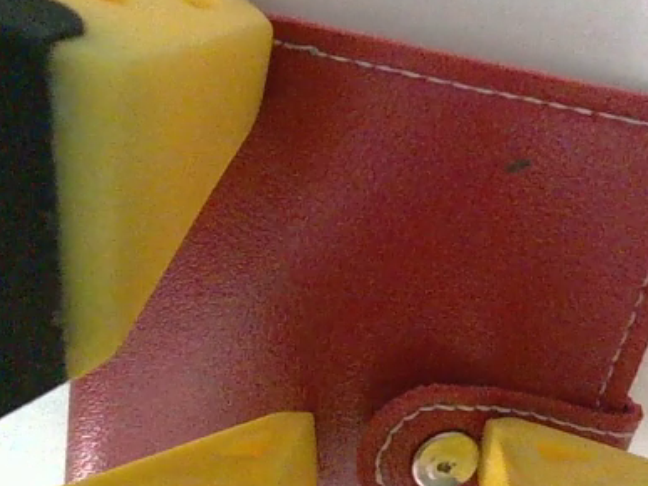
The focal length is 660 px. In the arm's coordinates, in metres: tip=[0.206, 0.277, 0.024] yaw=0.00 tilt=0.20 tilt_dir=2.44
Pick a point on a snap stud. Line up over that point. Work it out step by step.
Snap stud: pixel (442, 465)
Going straight down, the gripper lands at: (403, 445)
Offset right in the picture ≈ 0.006 m
Offset up in the picture ≈ -0.002 m
Picture right, in the arm's axes = (cos(yaw), sin(yaw)) = (cos(0.00), sin(0.00)) = (1.000, 0.000)
Picture up, in the arm's axes = (-sin(yaw), cos(yaw)) = (0.000, 1.000)
Move = offset right × picture right + offset up × picture up = 0.006 × (1.000, 0.000) + (-0.002) × (0.000, 1.000) = (0.006, -0.002) m
Target = tip + move = (0.206, 0.277) + (0.006, -0.002) = (0.212, 0.275) m
Length of the move = √(0.006² + (-0.002)²) = 0.006 m
Already lined up (within 0.02 m)? 0.006 < 0.02, so yes
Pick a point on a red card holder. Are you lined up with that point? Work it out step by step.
Red card holder: pixel (447, 243)
Going straight down, the gripper lands at: (403, 445)
Offset right in the picture ≈ 0.005 m
Offset up in the picture ≈ 0.030 m
Picture right, in the arm's axes = (cos(yaw), sin(yaw)) = (cos(0.00), sin(0.00)) = (1.000, 0.000)
Picture up, in the arm's axes = (-sin(yaw), cos(yaw)) = (0.000, 1.000)
Move = offset right × picture right + offset up × picture up = 0.005 × (1.000, 0.000) + 0.030 × (0.000, 1.000) = (0.005, 0.030) m
Target = tip + move = (0.206, 0.277) + (0.005, 0.030) = (0.211, 0.307) m
Length of the move = √(0.005² + 0.030²) = 0.030 m
Lined up (within 0.02 m)? 0.030 ≥ 0.02, so no
